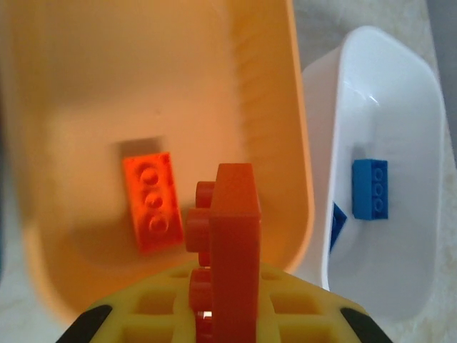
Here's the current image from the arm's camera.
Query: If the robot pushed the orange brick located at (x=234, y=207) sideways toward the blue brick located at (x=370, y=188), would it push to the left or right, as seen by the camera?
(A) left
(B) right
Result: (B) right
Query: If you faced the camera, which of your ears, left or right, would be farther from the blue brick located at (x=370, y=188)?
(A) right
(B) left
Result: (A) right
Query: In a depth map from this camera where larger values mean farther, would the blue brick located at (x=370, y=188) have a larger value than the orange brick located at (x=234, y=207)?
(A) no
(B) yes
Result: (B) yes
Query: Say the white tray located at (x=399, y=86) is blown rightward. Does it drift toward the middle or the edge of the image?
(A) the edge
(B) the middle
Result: (A) the edge
